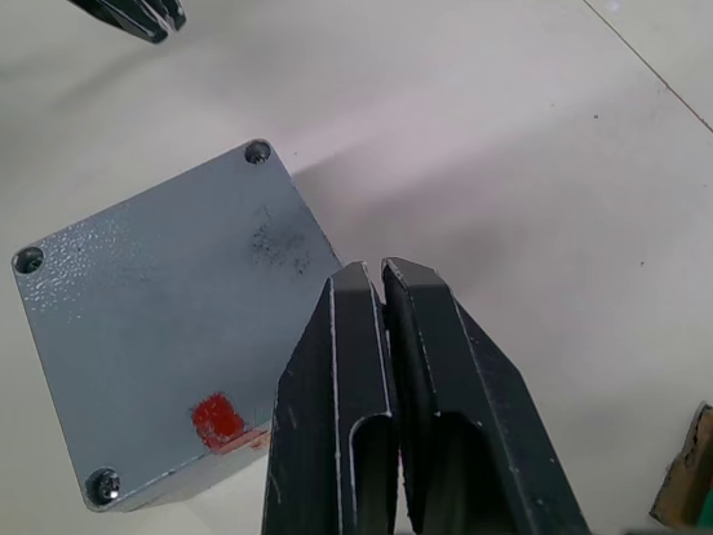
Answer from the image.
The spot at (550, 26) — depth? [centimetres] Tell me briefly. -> From the viewpoint of this photo, the spot at (550, 26) is 22.4 centimetres away.
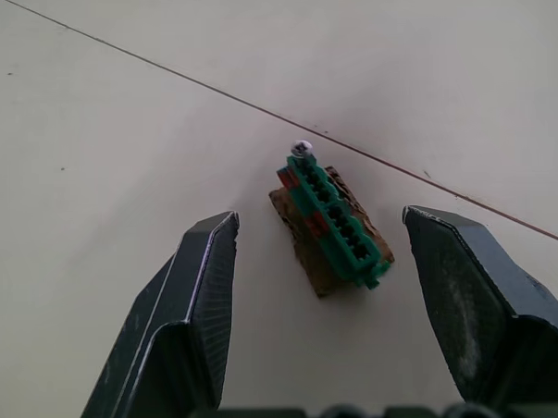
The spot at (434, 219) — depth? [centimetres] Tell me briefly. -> From the viewpoint of this photo, the spot at (434, 219) is 8.5 centimetres away.
